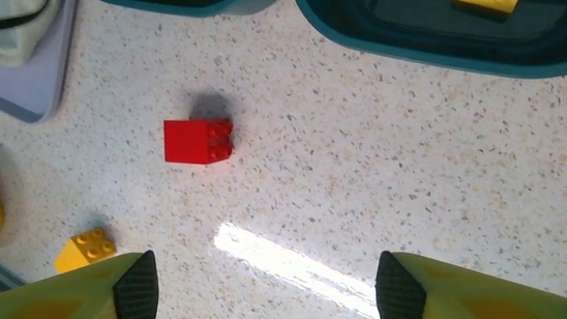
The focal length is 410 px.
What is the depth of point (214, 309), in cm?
32.9
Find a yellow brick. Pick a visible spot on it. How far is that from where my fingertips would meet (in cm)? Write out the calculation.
Where the fingertips would meet: at (266, 271), depth ≈ 9.3 cm
Yellow brick: at (89, 247), depth ≈ 35.6 cm
Ahead = object depth − fingertip depth = 35.6 − 9.3 = 26.3 cm
Right of the fingertips ≈ -15.2 cm
Down from the fingertips ≈ 7.6 cm
Distance = √(ahead² + right² + down²) = √(26.3² + (-15.2)² + 7.6²) = 31.3 cm
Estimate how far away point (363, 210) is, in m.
0.271
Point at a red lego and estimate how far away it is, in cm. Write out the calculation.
Location: (192, 142)
Edges: (165, 142), (230, 141)
Size in pixels = √((230 − 165)² + (142 − 141)²) = 65 px
Actual size ≈ 4.8 cm
Distance from the camera = focal length × actual size ÷ size in pixels = 410 × 4.8 ÷ 65 = 30.3 cm
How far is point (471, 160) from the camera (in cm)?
24.1
